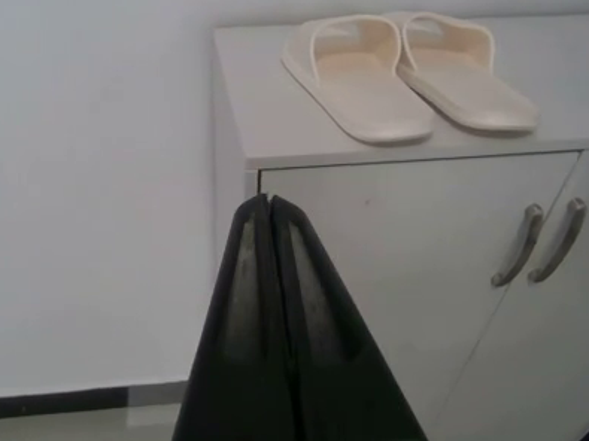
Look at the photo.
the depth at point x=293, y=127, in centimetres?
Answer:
~33.7 centimetres.
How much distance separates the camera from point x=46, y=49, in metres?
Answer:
~0.488 metres.
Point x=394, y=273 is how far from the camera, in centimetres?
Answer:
~41.4 centimetres.
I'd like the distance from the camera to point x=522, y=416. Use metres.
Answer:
~0.653 metres.
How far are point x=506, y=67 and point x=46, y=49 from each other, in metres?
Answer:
~0.452 metres.
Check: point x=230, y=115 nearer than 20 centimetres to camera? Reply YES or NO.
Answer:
NO.
